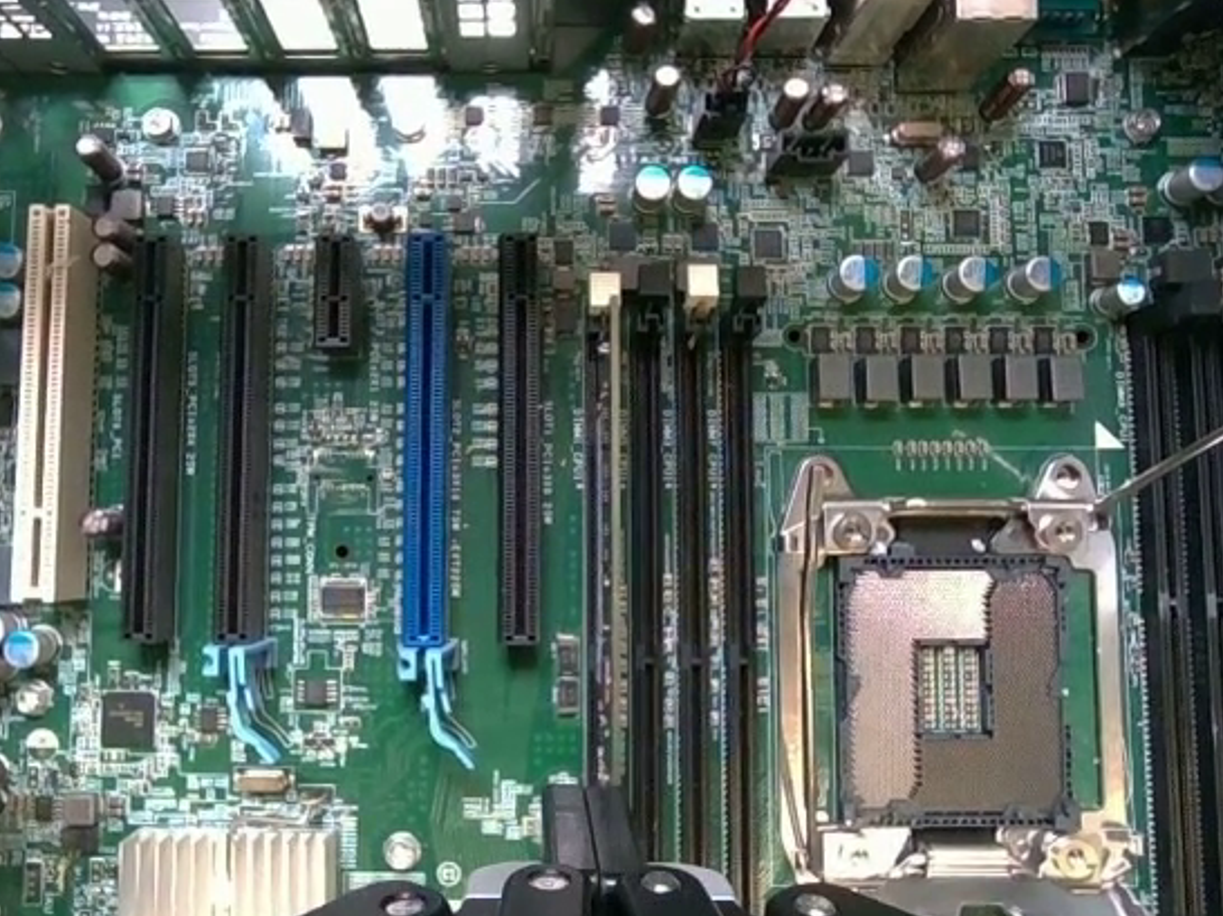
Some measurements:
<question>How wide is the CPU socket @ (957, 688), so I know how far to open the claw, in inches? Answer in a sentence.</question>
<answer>Edge to edge, the CPU socket @ (957, 688) spans 3.1 in.</answer>
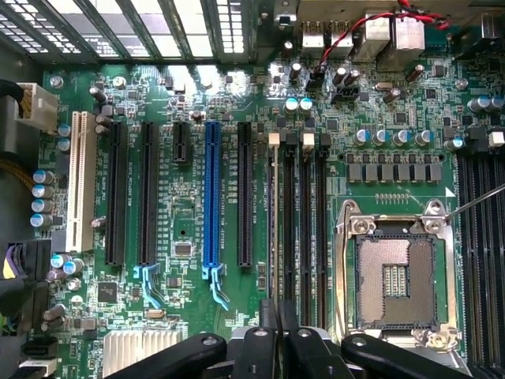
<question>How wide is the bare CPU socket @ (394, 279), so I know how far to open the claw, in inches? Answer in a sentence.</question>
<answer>Edge to edge, the bare CPU socket @ (394, 279) spans 1.9 in.</answer>
